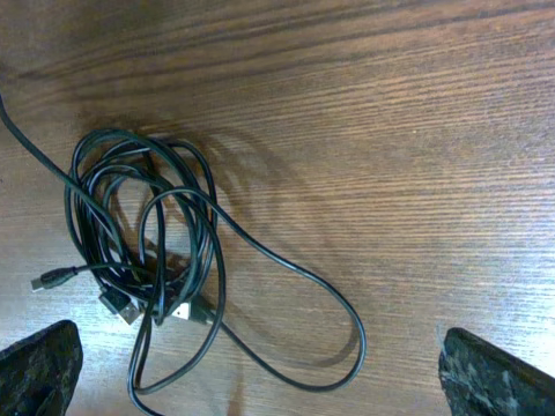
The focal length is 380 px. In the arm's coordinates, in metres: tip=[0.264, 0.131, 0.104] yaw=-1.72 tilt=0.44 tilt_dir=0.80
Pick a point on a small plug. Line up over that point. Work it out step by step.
Small plug: pixel (117, 301)
Spot straight below the gripper: (341, 237)
Offset right in the image ≈ -0.147 m
Offset up in the image ≈ -0.057 m
Image right, in the arm's axes = (cos(yaw), sin(yaw)) = (cos(-1.72), sin(-1.72)) = (-0.149, -0.989)
Image up, in the arm's axes = (-sin(yaw), cos(yaw)) = (0.989, -0.149)
Move = offset right * image right + offset up * image up = -0.147 * (-0.149, -0.989) + (-0.057) * (0.989, -0.149) = (-0.034, 0.154) m
Goal = tip + move = (0.264, 0.131) + (-0.034, 0.154) = (0.230, 0.285) m
Distance to move = sqrt((-0.034)^2 + 0.154^2) = 0.158 m
Already lined up (within 0.02 m)? 0.158 >= 0.02, so no
